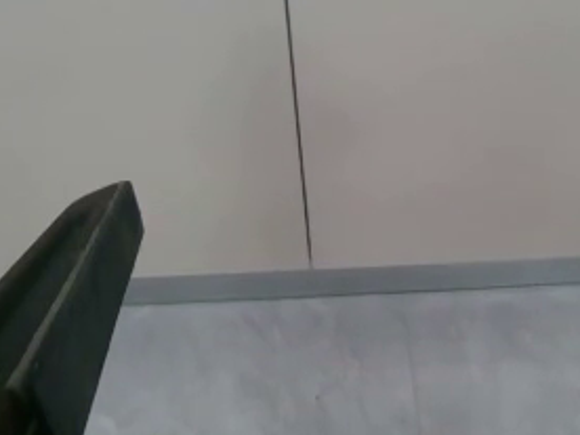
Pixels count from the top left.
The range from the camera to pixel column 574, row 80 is 695 mm.
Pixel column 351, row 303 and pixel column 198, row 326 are 224 mm apart.
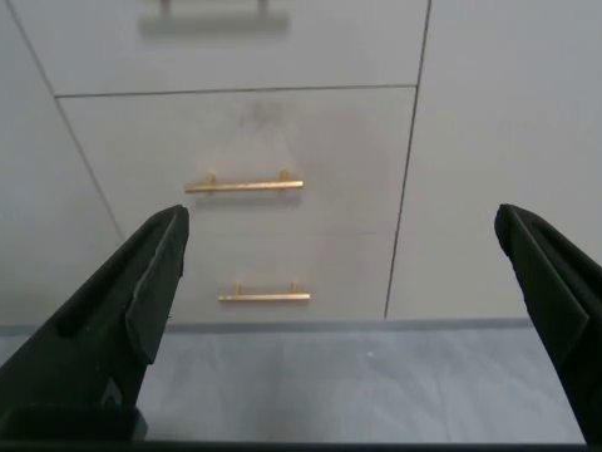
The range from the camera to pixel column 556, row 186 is 562 mm.
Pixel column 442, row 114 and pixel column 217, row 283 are 458 mm apart.
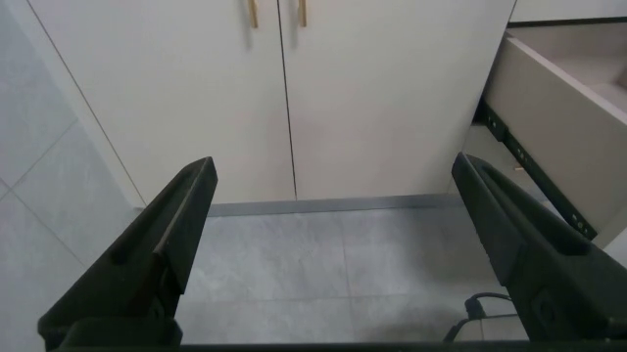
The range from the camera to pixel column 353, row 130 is 732 mm.
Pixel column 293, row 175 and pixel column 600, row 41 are 705 mm apart.
